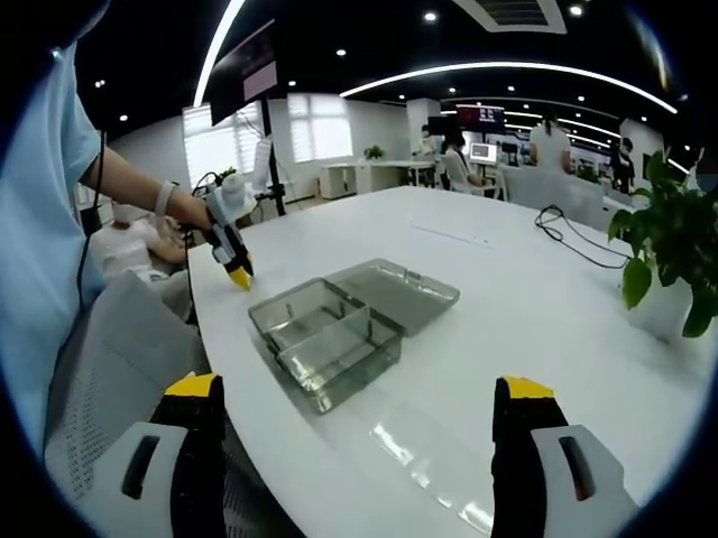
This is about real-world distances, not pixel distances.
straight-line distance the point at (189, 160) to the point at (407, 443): 506.0 centimetres.
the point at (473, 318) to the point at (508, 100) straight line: 609.8 centimetres.
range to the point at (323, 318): 32.3 centimetres.
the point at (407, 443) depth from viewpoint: 16.2 centimetres.
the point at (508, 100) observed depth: 350.1 centimetres.
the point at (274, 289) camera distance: 40.3 centimetres.
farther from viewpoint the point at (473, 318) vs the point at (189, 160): The point at (189, 160).
